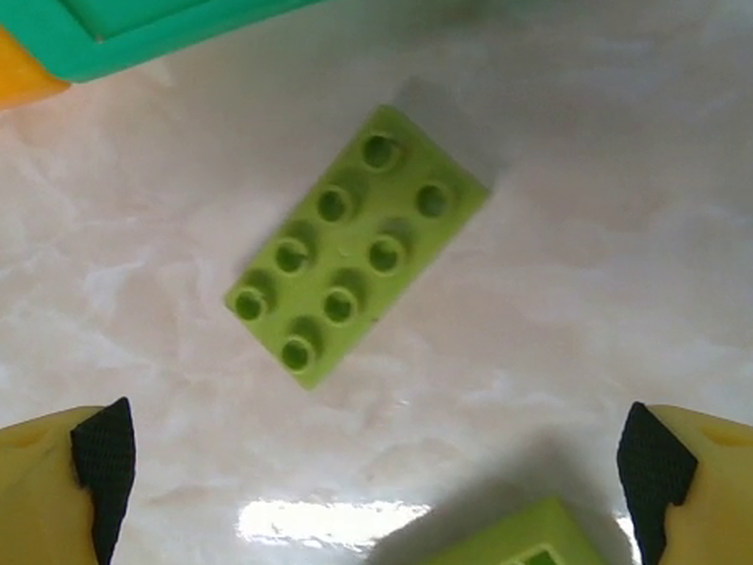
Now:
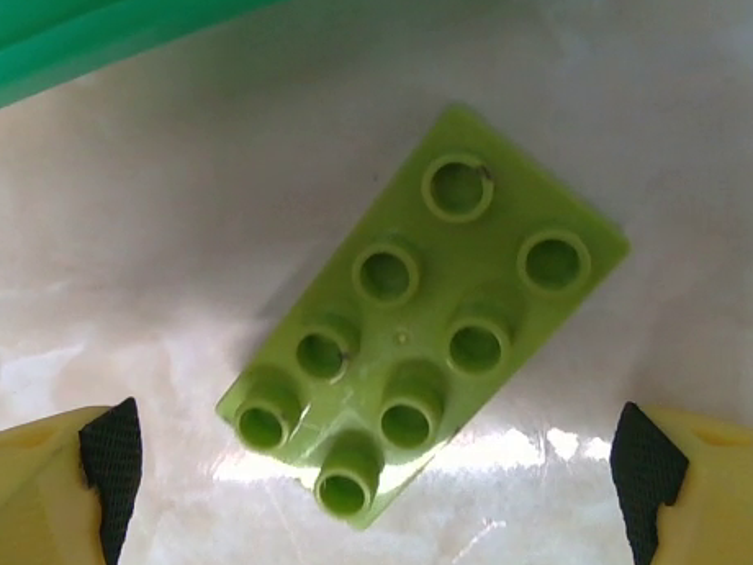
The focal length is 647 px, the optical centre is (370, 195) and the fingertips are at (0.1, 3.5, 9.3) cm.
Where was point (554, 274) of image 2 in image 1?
[432, 207]
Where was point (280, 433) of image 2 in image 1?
[260, 308]
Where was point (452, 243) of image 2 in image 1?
[374, 186]
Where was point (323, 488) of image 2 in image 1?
[283, 349]
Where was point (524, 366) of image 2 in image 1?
[418, 277]
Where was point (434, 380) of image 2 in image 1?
[359, 280]
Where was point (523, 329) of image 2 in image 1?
[414, 247]
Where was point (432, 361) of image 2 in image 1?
[358, 267]
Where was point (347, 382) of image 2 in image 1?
[305, 279]
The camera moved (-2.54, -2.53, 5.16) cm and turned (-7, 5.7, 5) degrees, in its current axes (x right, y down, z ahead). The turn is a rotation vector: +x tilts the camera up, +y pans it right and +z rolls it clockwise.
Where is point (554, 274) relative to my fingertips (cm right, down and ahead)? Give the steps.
In image 1: (432, 207)
Lens distortion: small
With the camera's turn undone = (432, 207) rotated by (7, -5.7, -5) degrees = (365, 125)
Parallax in x = 365 - 554 = -189 px
Pixels from centre = 365 - 370 = -5 px
Depth = (focal length · move right - pixels from centre · move ahead) / parallax = (647 · (-2.54) - (-5) · 5.16) / (-189) = (-1643.38 - (-25.8)) / (-189) = -1617.58 / (-189) = 8.6 cm
Right of the camera = (x - centre x) · depth / focal length = (554 - 370) · 8.6 / 647 = 2.4 cm
Down from the camera = (y - centre y) · depth / focal length = (274 - 195) · 8.6 / 647 = 1.1 cm
From the fingertips = (right, down, depth) - fingertips = (2.4, 1.1, 8.6) - (0.1, 3.5, 9.3) = (2.3, -2.4, -0.7) cm
Between the fingers? no
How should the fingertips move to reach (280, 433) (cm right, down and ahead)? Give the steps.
In image 1: (260, 308)
Lens distortion: small
With the camera's turn undone = (260, 308) rotated by (7, -5.7, -5) degrees = (202, 241)
Parallax in y = 241 - 433 = -192 px
Pixels from centre = 241 - 195 = 46 px
Depth = (focal length · move down - pixels from centre · move ahead) / parallax = (647 · (-2.53) - 46 · 5.16) / (-192) = (-1636.91 - 237.36) / (-192) = -1874.27 / (-192) = 9.8 cm
Right of the camera = (x - centre x) · depth / focal length = (280 - 370) · 9.8 / 647 = -1.4 cm
Down from the camera = (y - centre y) · depth / focal length = (433 - 195) · 9.8 / 647 = 3.6 cm
From the fingertips = (right, down, depth) - fingertips = (-1.4, 3.6, 9.8) - (0.1, 3.5, 9.3) = (-1.5, 0.1, 0.5) cm
Between the fingers? yes
